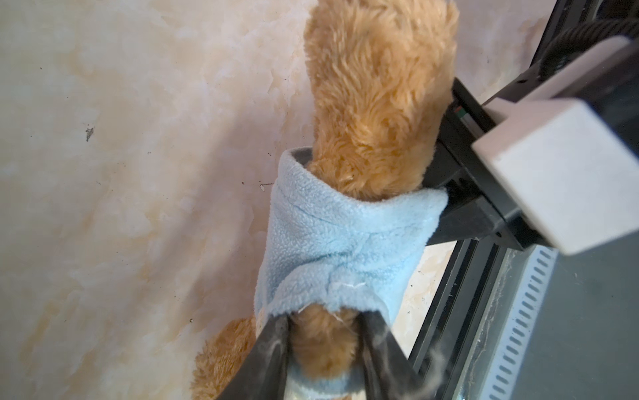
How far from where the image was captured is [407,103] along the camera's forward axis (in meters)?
0.082

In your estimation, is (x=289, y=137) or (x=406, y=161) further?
(x=289, y=137)

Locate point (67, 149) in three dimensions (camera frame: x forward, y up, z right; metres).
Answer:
(0.223, 0.038, -0.256)

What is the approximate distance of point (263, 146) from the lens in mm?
251

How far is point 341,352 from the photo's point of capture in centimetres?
7.7

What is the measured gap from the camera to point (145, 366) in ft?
0.707

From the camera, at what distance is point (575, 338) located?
0.930 feet

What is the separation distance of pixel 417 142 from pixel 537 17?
0.430m

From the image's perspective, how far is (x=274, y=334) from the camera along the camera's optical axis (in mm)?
71

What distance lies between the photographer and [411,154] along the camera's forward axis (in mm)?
91

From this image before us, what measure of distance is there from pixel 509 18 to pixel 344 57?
0.402 m

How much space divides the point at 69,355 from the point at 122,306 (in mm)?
56

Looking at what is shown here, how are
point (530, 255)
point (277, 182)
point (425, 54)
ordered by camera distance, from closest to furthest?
point (425, 54), point (277, 182), point (530, 255)

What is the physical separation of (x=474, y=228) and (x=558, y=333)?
1.014ft

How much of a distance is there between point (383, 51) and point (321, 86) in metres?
0.025

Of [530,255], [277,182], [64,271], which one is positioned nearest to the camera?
[277,182]

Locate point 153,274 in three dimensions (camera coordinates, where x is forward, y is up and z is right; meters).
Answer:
(0.224, -0.079, -0.170)

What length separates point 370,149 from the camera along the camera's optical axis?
0.089 m

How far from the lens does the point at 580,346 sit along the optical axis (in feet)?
0.930

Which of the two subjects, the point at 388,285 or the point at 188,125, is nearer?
the point at 388,285

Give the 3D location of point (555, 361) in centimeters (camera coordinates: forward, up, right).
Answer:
(27.7, -20.0, 28.9)

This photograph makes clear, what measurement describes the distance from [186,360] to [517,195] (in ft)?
0.963

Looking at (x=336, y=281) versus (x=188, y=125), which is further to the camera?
(x=188, y=125)
